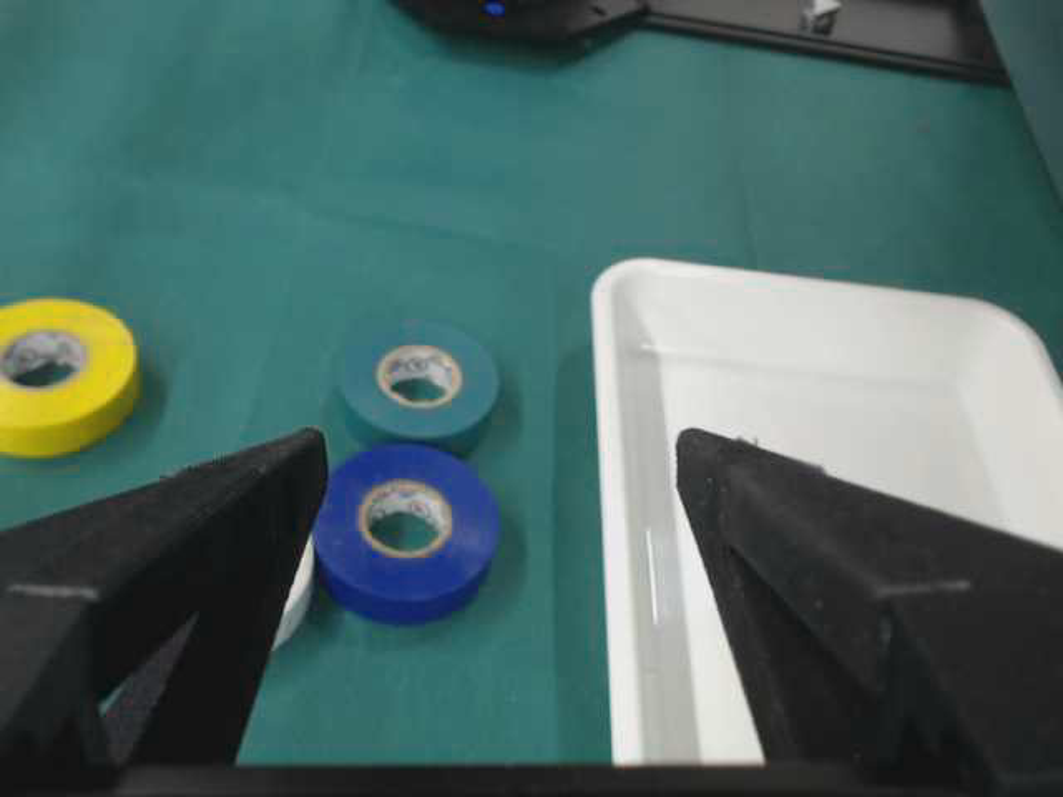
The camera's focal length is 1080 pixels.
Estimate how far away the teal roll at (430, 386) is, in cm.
46.2
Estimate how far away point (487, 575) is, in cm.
41.8
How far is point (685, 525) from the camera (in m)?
0.456
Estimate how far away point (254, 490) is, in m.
0.125
